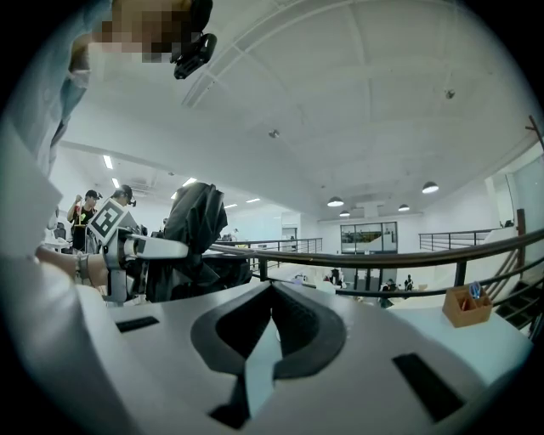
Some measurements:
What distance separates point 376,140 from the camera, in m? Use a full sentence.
The camera sees point 376,140 at a depth of 2.613 metres.
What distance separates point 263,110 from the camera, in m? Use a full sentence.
The camera sees point 263,110 at a depth of 2.181 metres.
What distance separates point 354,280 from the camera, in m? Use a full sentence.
The camera sees point 354,280 at a depth of 7.045 metres.
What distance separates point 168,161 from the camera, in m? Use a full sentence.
The camera sees point 168,161 at a depth of 1.579 metres.
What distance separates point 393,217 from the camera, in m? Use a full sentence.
The camera sees point 393,217 at a depth of 5.269 metres.
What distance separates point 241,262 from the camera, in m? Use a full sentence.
The camera sees point 241,262 at a depth of 0.527 metres.
